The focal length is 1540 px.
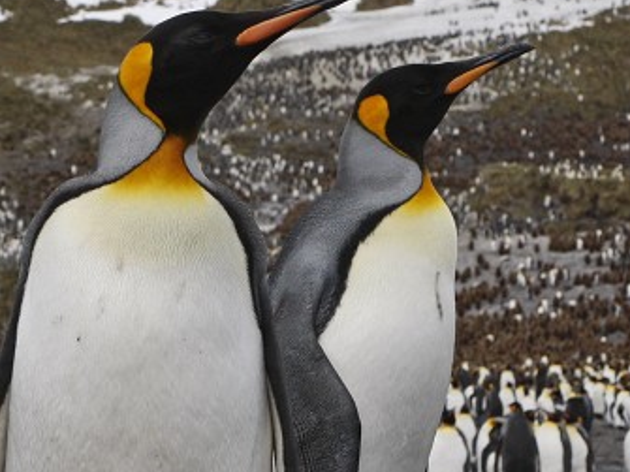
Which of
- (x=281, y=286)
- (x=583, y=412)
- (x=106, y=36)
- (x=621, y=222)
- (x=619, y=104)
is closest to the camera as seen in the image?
(x=281, y=286)

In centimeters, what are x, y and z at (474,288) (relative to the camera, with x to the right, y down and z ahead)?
(396, 130, 3816)

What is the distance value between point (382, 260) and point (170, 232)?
1.02m

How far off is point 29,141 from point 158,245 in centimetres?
5800

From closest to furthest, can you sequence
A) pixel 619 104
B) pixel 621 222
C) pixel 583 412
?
pixel 583 412
pixel 621 222
pixel 619 104

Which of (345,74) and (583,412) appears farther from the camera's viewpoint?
(345,74)

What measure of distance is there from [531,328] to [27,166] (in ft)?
93.4

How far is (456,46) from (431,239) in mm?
65219

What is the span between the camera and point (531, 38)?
69421 millimetres

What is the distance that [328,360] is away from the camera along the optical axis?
3.89m

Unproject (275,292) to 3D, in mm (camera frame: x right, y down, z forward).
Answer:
(-106, 153, 4184)

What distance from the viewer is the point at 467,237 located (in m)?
44.1

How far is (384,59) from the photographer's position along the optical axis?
68.9m

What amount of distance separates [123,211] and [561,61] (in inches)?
2596

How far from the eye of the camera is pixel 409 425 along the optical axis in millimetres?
4106

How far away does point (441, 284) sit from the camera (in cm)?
422

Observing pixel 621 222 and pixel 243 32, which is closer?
pixel 243 32

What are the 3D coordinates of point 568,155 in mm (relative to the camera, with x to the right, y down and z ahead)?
(9260, -2951, 56224)

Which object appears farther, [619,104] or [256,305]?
[619,104]

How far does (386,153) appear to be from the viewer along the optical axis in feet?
14.3

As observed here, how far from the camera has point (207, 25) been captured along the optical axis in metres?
3.31

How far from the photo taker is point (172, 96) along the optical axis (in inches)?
130

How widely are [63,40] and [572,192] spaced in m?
36.6
